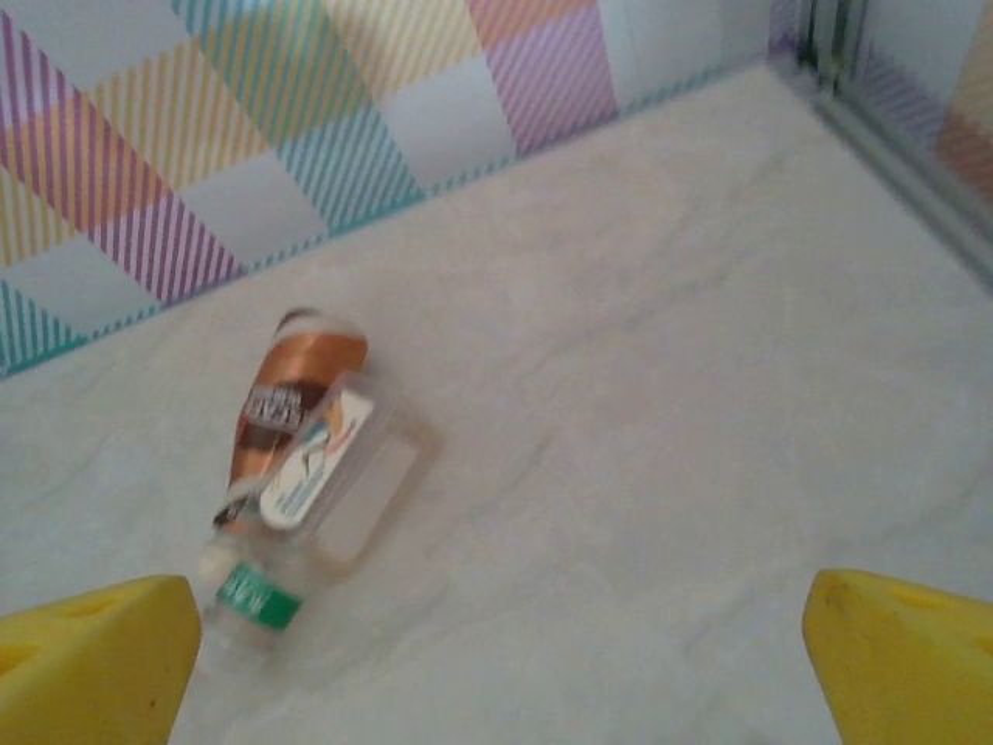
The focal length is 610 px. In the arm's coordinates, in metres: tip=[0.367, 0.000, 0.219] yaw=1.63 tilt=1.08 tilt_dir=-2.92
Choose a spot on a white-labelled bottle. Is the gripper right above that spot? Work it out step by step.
White-labelled bottle: pixel (318, 498)
Where the gripper would land: (647, 718)
Offset right in the picture ~ -0.140 m
Offset up in the picture ~ 0.095 m
Picture right, in the arm's axes = (cos(yaw), sin(yaw)) = (cos(1.63), sin(1.63)) = (-0.059, 0.998)
Picture up, in the arm's axes = (-sin(yaw), cos(yaw)) = (-0.998, -0.059)
Move = offset right * picture right + offset up * picture up = -0.140 * (-0.059, 0.998) + 0.095 * (-0.998, -0.059) = (-0.087, -0.145) m
Target = tip + move = (0.367, 0.000) + (-0.087, -0.145) = (0.280, -0.145) m
Length of the move = sqrt((-0.087)**2 + (-0.145)**2) = 0.169 m
Lined up (within 0.02 m)? 0.169 >= 0.02, so no
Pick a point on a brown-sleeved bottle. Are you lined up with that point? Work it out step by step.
Brown-sleeved bottle: pixel (292, 402)
Where the gripper would land: (647, 718)
Offset right in the picture ~ -0.170 m
Offset up in the picture ~ 0.159 m
Picture right, in the arm's axes = (cos(yaw), sin(yaw)) = (cos(1.63), sin(1.63)) = (-0.059, 0.998)
Picture up, in the arm's axes = (-sin(yaw), cos(yaw)) = (-0.998, -0.059)
Move = offset right * picture right + offset up * picture up = -0.170 * (-0.059, 0.998) + 0.159 * (-0.998, -0.059) = (-0.149, -0.179) m
Target = tip + move = (0.367, 0.000) + (-0.149, -0.179) = (0.218, -0.179) m
Length of the move = sqrt((-0.149)**2 + (-0.179)**2) = 0.233 m
Lined up (within 0.02 m)? 0.233 >= 0.02, so no
